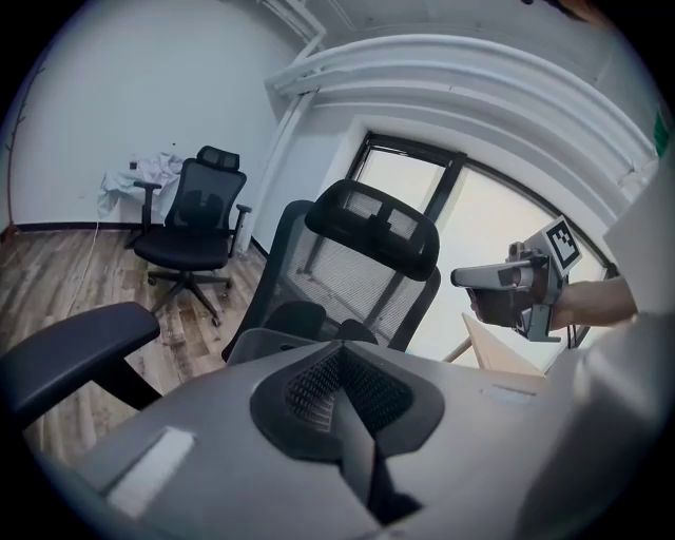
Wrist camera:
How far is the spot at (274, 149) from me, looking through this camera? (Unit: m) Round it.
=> 1.39 m.
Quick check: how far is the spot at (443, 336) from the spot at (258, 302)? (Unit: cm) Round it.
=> 148 cm.
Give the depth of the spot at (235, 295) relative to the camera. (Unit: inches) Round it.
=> 47 in.
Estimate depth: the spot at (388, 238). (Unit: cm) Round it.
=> 40 cm.
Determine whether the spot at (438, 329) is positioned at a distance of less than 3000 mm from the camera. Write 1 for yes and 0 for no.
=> 1
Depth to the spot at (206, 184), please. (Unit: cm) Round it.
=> 91 cm.
